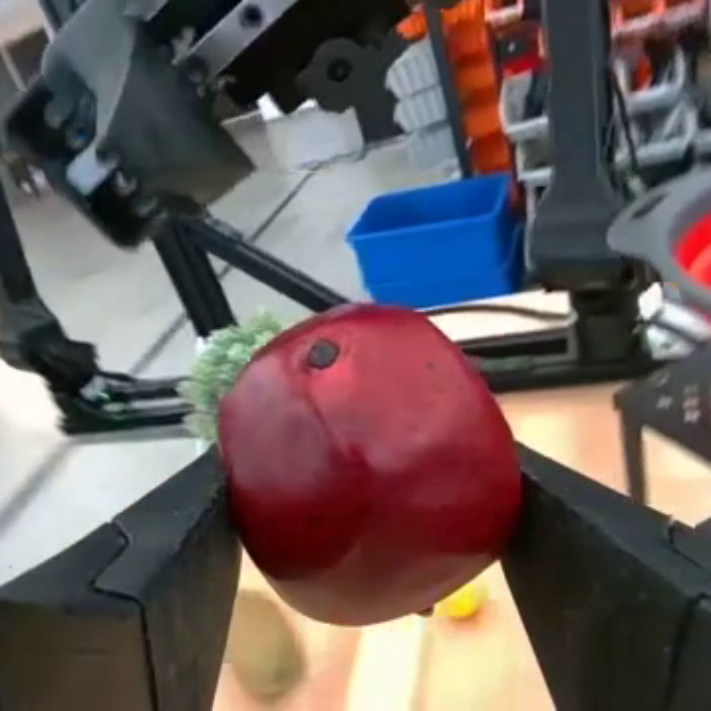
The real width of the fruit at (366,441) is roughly 39 mm.
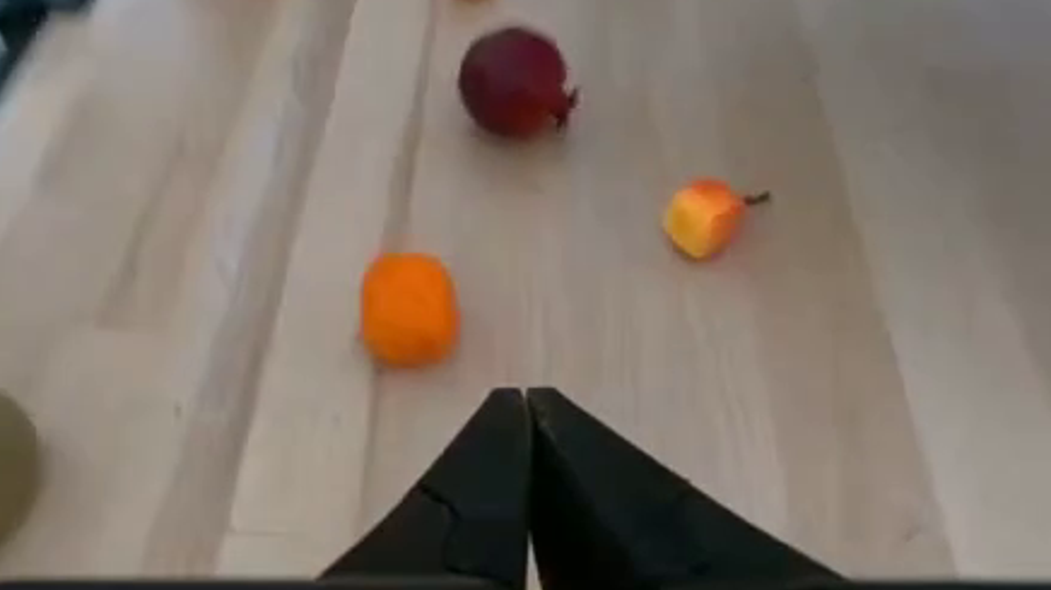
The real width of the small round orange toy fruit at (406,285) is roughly 34 mm.
